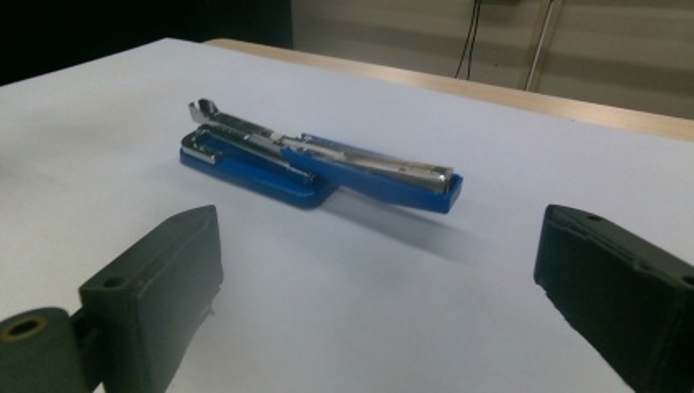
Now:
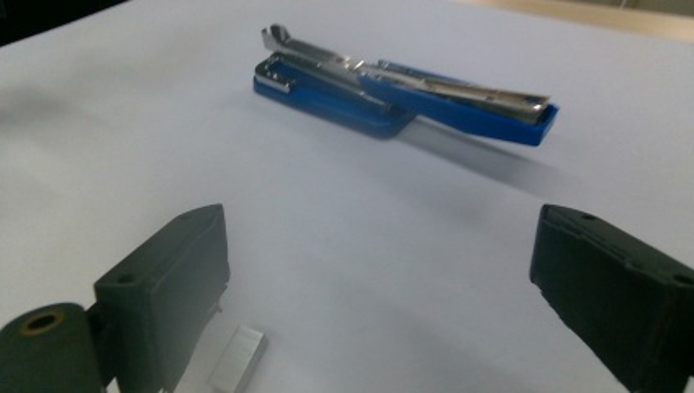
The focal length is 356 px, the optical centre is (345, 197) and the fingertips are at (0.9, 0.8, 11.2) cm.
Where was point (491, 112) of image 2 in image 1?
[403, 182]
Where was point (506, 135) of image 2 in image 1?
[418, 203]
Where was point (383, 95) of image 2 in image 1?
[305, 167]
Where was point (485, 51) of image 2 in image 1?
[404, 126]
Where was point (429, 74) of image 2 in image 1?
[348, 147]
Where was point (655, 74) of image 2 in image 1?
[549, 146]
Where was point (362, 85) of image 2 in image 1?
[285, 157]
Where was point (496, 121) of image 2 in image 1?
[409, 191]
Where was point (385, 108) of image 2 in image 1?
[308, 179]
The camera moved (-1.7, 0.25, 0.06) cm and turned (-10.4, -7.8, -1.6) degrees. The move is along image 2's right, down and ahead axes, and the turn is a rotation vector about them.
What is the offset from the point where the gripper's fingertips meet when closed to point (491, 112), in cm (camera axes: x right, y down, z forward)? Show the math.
Match in image 1: (403, 182)
Lens distortion: small
Without the rotation = (403, 182) rotated by (10.4, 7.8, 1.6) degrees = (458, 117)
Parallax in x = 458 - 491 = -33 px
Pixels from centre = 458 - 345 = 113 px
Depth = (focal length * move right - pixels from centre * move ahead) / parallax = (356 * (-1.7) - 113 * 0.06) / (-33) = (-605.2 - 6.78) / (-33) = -611.98 / (-33) = 18.5 cm
Right of the camera = (x - centre x) * depth / focal length = (491 - 345) * 18.5 / 356 = 7.6 cm
Down from the camera = (y - centre y) * depth / focal length = (112 - 197) * 18.5 / 356 = -4.4 cm
Offset = (right, down, depth) - fingertips = (7.6, -4.4, 18.5) - (0.9, 0.8, 11.2) = (6.7, -5.2, 7.3) cm
Between the fingers? no
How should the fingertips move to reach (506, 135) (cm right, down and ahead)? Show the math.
Match in image 1: (418, 203)
Lens distortion: small
Without the rotation = (418, 203) rotated by (10.4, 7.8, 1.6) degrees = (472, 140)
Parallax in x = 472 - 506 = -34 px
Pixels from centre = 472 - 345 = 127 px
Depth = (focal length * move right - pixels from centre * move ahead) / parallax = (356 * (-1.7) - 127 * 0.06) / (-34) = (-605.2 - 7.62) / (-34) = -612.82 / (-34) = 18.0 cm
Right of the camera = (x - centre x) * depth / focal length = (506 - 345) * 18.0 / 356 = 8.1 cm
Down from the camera = (y - centre y) * depth / focal length = (135 - 197) * 18.0 / 356 = -3.1 cm
Offset = (right, down, depth) - fingertips = (8.1, -3.1, 18.0) - (0.9, 0.8, 11.2) = (7.2, -3.9, 6.8) cm
Between the fingers? no
